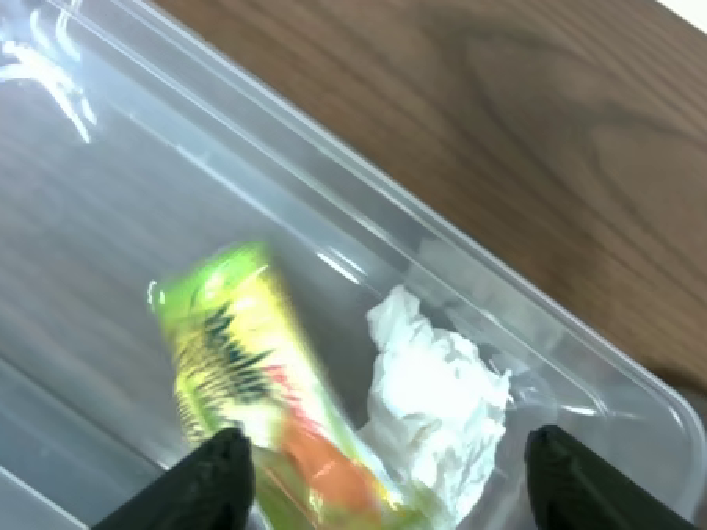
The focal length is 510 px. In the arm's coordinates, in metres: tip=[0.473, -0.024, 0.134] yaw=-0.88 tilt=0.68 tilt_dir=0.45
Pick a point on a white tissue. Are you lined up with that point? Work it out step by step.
White tissue: pixel (409, 406)
Where the gripper would land if lowered vertically: (321, 408)
Error right in the image: about 0.030 m
Error up in the image: about 0.003 m
Image right, in the arm's axes = (cos(yaw), sin(yaw)) = (cos(-0.88), sin(-0.88)) = (0.637, -0.771)
Image up, in the arm's axes = (-sin(yaw), cos(yaw)) = (0.771, 0.637)
Move = error right * image right + error up * image up = 0.030 * (0.637, -0.771) + 0.003 * (0.771, 0.637) = (0.021, -0.021) m
Goal = tip + move = (0.473, -0.024) + (0.021, -0.021) = (0.494, -0.045) m
Length of the move = sqrt(0.021^2 + (-0.021)^2) = 0.030 m
Lined up (within 0.02 m)? 0.030 >= 0.02, so no
